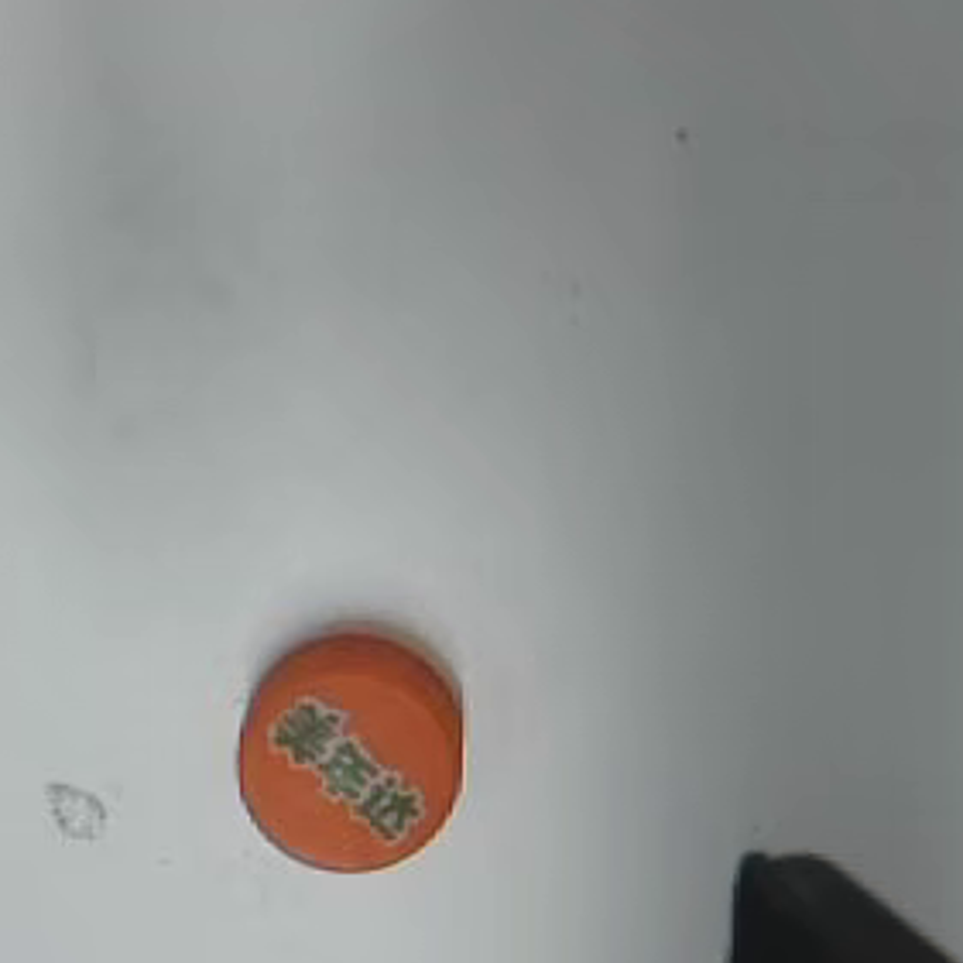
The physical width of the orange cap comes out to 0.028 m.
